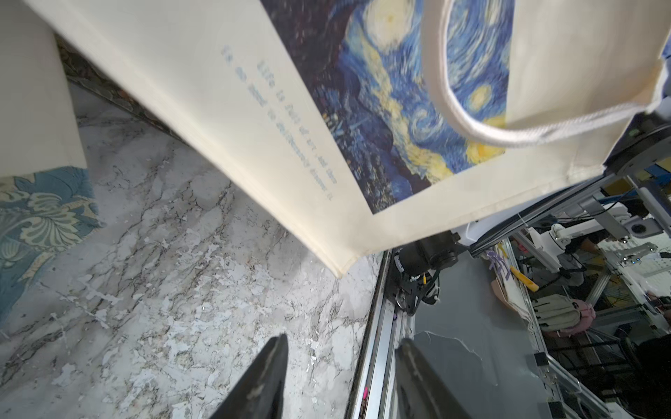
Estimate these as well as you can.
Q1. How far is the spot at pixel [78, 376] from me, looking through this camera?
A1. 8.0 inches.

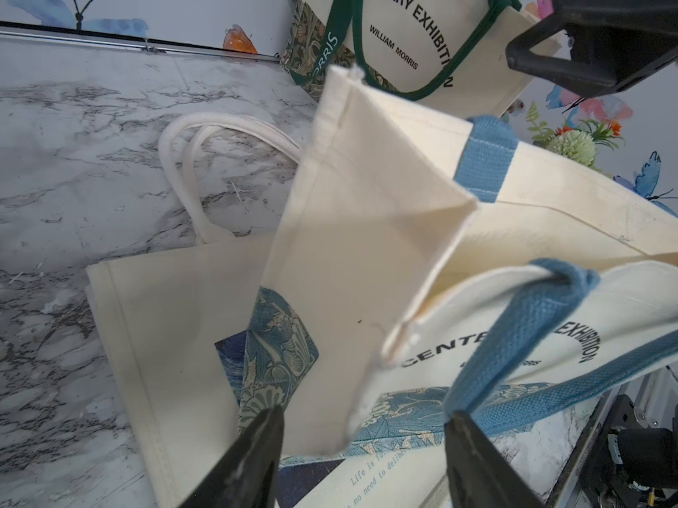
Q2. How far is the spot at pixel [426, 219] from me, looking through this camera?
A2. 2.8 inches.

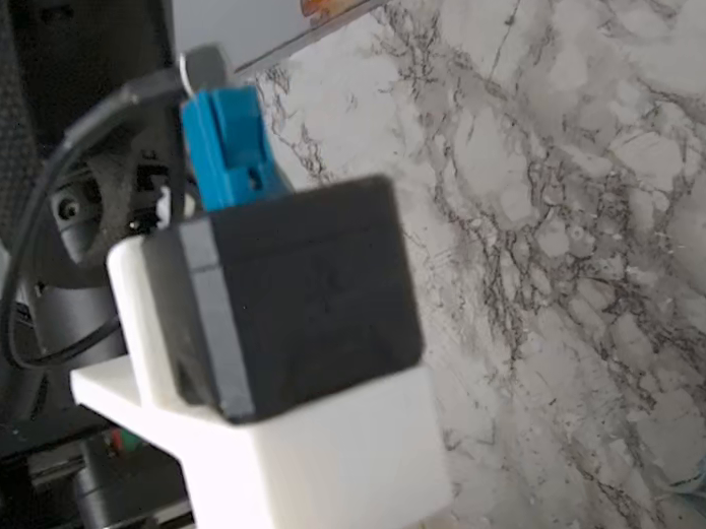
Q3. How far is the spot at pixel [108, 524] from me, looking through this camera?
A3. 5.9 inches.

